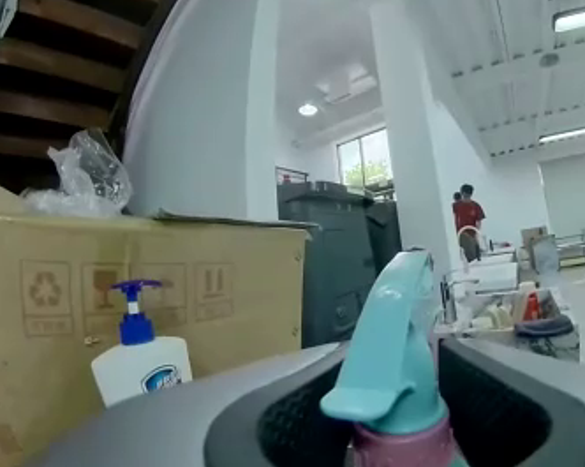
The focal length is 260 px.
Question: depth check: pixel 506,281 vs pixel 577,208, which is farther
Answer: Pixel 577,208

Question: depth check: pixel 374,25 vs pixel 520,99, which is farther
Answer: Pixel 520,99

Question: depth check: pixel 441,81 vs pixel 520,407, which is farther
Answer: Pixel 441,81

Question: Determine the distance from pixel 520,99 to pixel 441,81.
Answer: 1.66 meters

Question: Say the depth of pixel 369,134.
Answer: 6.09 meters

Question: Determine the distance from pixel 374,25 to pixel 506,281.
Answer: 1.80 meters

